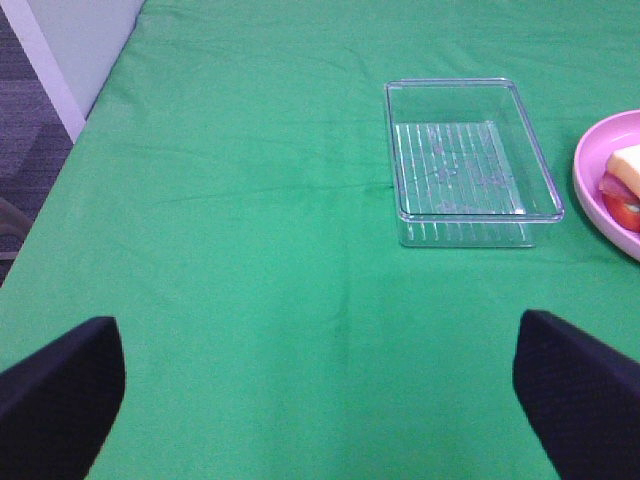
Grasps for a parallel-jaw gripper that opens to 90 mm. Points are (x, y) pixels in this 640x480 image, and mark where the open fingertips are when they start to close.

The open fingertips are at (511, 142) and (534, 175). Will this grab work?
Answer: No

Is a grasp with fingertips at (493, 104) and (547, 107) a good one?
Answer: No

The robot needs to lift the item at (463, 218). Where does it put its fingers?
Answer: [[377, 170], [405, 170]]

